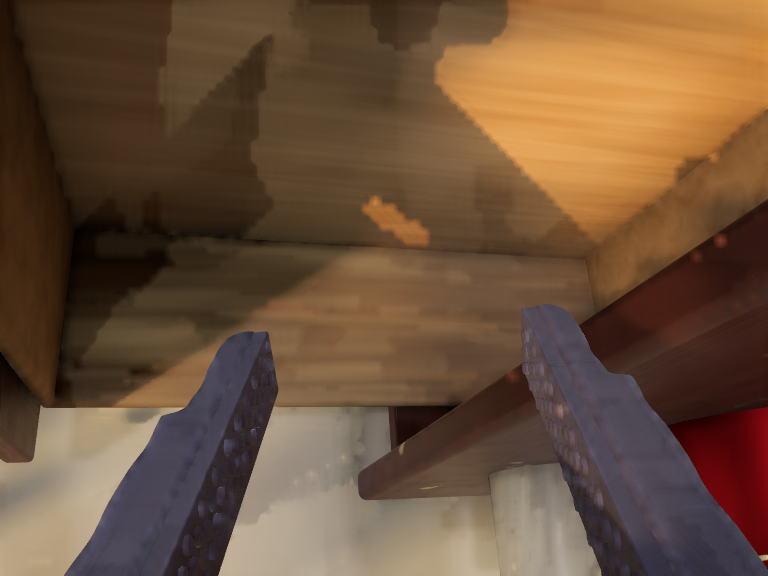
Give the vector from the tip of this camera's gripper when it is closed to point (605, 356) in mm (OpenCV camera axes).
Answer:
(64, 6, 39)

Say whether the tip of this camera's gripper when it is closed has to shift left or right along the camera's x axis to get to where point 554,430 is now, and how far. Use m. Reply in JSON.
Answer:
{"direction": "right", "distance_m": 0.029}

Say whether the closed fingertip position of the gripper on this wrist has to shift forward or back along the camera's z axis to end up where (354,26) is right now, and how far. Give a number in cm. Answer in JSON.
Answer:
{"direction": "forward", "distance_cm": 15.2}

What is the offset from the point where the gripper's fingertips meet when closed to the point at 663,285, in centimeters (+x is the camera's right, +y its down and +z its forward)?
(7.1, -1.6, 1.5)

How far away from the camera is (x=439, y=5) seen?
1.021 ft

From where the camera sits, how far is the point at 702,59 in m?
0.357

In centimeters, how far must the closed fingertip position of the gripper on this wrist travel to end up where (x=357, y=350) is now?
33.2

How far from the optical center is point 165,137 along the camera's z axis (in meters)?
0.388

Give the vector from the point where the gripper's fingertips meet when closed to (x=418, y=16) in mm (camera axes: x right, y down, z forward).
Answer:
(13, -141, 149)

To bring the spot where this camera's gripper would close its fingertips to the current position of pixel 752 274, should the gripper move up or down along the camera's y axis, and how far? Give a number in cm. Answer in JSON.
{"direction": "up", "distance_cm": 1.8}

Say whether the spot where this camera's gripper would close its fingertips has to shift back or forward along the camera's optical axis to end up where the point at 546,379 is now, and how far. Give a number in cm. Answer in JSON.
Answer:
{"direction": "back", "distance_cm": 3.1}

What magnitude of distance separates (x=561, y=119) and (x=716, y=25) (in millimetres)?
92

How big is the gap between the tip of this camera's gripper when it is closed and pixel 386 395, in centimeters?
32.8

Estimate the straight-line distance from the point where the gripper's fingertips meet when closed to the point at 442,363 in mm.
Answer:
348

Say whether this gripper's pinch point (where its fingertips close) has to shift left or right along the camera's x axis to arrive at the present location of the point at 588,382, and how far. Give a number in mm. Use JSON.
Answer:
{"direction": "right", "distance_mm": 34}

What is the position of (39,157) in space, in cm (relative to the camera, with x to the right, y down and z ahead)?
(-18.3, -7.0, 36.4)

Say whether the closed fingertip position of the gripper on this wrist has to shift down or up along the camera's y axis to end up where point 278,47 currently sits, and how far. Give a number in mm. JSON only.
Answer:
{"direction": "up", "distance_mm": 131}

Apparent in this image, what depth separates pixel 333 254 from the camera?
0.523 meters

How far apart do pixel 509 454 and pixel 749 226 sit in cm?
20.9

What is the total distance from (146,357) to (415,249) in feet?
0.713
